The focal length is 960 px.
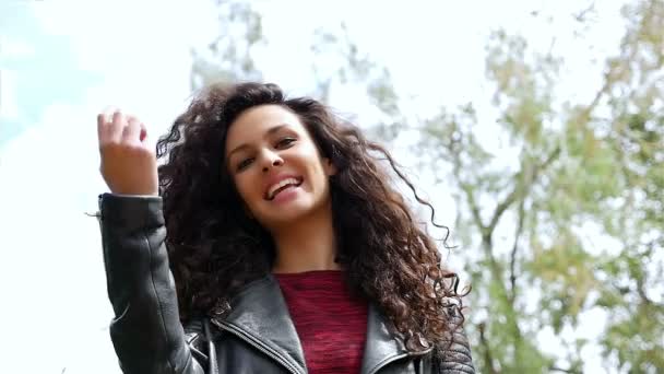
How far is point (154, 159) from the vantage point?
1408 millimetres

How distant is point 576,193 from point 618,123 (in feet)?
2.82

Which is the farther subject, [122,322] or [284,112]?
[284,112]

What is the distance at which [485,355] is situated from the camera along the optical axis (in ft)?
29.0

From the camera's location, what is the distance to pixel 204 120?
2.26 meters

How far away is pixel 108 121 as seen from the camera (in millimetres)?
1389

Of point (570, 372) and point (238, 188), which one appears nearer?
point (238, 188)

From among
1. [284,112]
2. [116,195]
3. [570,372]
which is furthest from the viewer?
[570,372]

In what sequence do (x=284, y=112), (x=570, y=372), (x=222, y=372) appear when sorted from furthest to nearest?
(x=570, y=372) → (x=284, y=112) → (x=222, y=372)

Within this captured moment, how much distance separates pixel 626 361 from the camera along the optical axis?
8.66m

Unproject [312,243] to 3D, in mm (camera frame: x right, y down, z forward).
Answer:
(-42, 123, 2096)

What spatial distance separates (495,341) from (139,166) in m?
7.75

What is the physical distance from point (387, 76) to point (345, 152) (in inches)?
296

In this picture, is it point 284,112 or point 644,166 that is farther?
point 644,166

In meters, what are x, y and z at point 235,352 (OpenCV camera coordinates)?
(-0.19, 0.32, 1.85)

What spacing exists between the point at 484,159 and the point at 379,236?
7556 mm

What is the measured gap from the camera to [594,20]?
30.2 ft

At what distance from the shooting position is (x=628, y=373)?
863cm

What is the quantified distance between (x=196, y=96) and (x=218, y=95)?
12 cm

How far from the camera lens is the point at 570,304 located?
8750mm

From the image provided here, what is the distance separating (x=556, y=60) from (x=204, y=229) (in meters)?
7.59

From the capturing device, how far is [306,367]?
180 centimetres

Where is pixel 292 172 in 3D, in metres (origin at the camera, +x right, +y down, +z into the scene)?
(-0.08, -0.03, 2.04)
